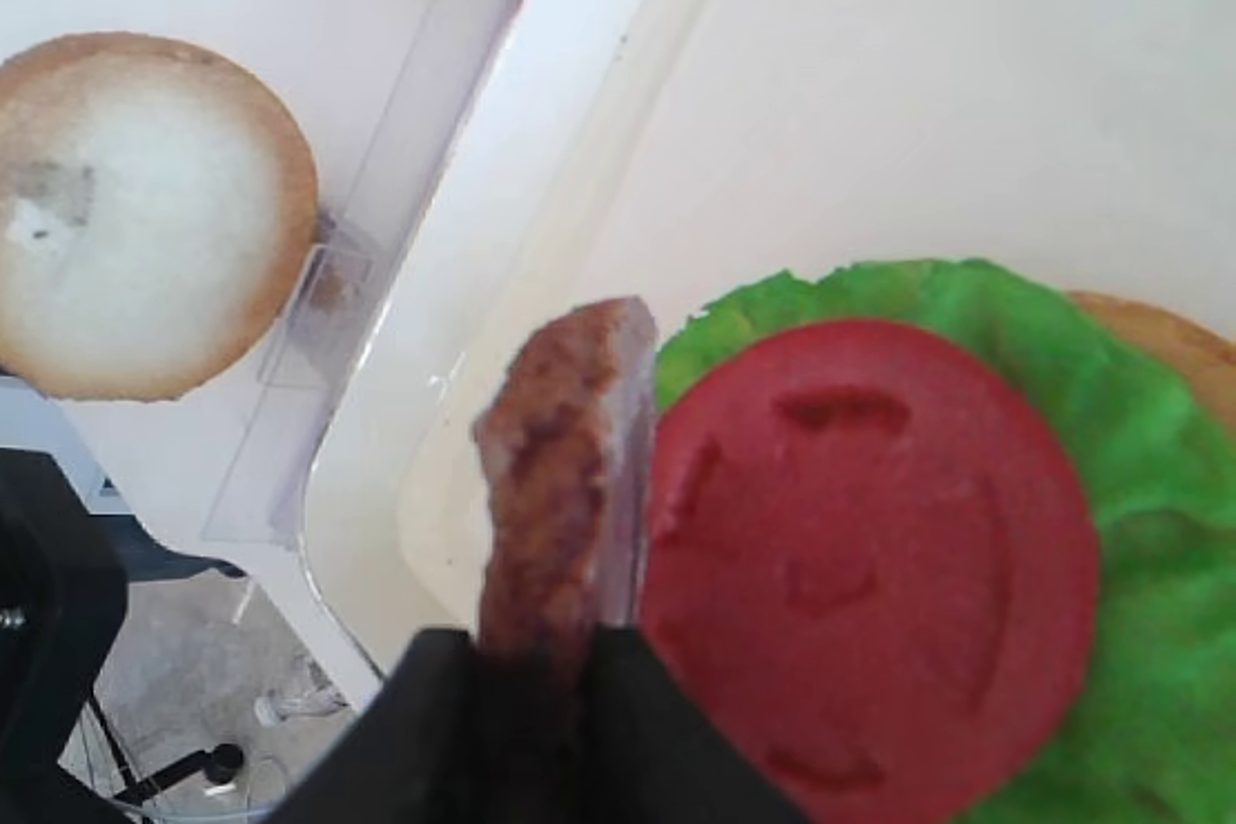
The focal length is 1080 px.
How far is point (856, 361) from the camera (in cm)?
17.4
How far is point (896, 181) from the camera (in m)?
0.201
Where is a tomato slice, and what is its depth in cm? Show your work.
Location: (876, 557)
Edge pixels: (700, 381), (1041, 744)
Size in the image = sqrt((1041 - 700)**2 + (744 - 381)**2) = 498 px
Physical size ~ 7.9 cm
Distance from the camera = focal length * physical size / size in the image = 1080 * 7.9 / 498 = 17.1 cm
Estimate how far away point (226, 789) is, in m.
2.050
